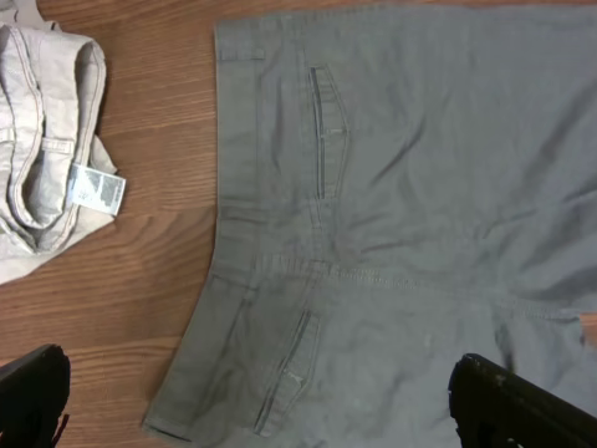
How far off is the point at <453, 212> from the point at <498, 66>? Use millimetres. about 158 millimetres
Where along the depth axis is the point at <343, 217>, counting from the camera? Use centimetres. about 41.3 centimetres
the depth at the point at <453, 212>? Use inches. about 16.6 inches
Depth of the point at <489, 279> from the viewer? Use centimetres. about 42.0 centimetres
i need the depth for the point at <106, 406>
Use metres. about 0.387 metres
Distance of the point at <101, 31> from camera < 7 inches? no
